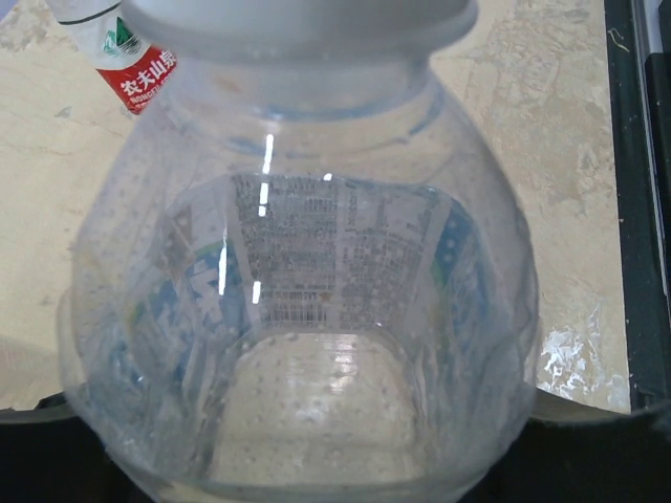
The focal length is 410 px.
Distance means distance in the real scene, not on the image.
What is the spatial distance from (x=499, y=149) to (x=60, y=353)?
0.380 m

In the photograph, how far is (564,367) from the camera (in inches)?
10.17

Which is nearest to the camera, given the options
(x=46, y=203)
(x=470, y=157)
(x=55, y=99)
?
(x=470, y=157)

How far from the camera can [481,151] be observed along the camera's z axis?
33.9cm

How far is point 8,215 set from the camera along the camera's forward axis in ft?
1.209

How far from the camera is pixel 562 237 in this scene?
0.298 m

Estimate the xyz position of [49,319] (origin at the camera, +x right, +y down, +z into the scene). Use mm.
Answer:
(-229, 50, 316)

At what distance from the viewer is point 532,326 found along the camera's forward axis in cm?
27.1

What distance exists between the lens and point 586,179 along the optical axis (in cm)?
31.7

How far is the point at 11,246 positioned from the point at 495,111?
1.442 ft

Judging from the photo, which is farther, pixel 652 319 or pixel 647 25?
pixel 647 25

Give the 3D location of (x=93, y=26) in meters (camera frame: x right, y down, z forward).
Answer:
(-0.169, -0.155, 0.275)

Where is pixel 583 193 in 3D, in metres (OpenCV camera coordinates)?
(0.186, -0.047, 0.312)

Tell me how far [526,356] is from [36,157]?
1.545 ft

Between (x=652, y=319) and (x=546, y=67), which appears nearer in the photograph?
(x=652, y=319)

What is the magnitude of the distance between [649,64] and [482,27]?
0.498 ft

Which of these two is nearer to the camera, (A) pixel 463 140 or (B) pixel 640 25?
(A) pixel 463 140

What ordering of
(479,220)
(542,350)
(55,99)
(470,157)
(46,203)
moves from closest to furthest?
(542,350) → (479,220) → (470,157) → (46,203) → (55,99)

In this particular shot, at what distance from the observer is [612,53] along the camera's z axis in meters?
0.373

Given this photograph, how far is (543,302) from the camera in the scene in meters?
0.278

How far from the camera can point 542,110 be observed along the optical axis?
35.1cm

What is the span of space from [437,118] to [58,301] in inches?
13.73

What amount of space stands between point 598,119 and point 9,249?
516 millimetres
